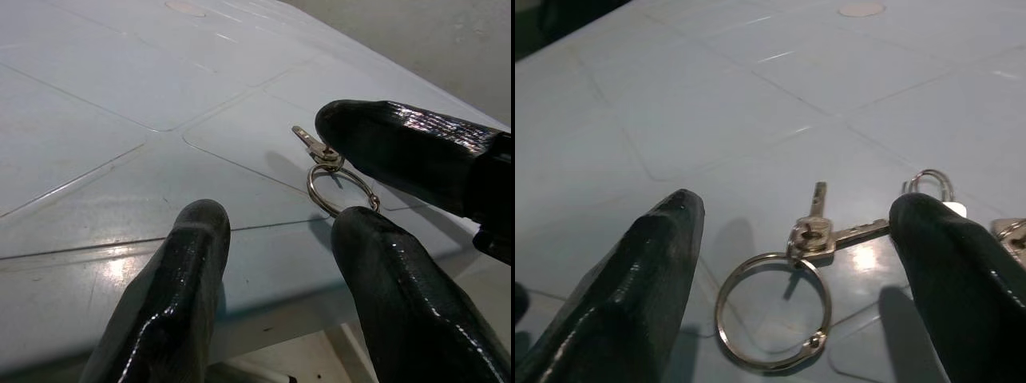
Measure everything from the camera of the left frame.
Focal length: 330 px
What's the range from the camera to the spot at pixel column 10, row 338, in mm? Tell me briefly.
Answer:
From the lens, the spot at pixel column 10, row 338 is about 74 mm away.
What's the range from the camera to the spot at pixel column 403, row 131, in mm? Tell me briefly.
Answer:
From the lens, the spot at pixel column 403, row 131 is about 119 mm away.
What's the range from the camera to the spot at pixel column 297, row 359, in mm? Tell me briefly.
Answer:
From the lens, the spot at pixel column 297, row 359 is about 867 mm away.
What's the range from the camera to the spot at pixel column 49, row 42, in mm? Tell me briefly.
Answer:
From the lens, the spot at pixel column 49, row 42 is about 198 mm away.
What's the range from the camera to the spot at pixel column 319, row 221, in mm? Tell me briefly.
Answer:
From the lens, the spot at pixel column 319, row 221 is about 144 mm away.
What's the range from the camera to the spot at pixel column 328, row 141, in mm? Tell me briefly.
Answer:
From the lens, the spot at pixel column 328, row 141 is about 153 mm away.
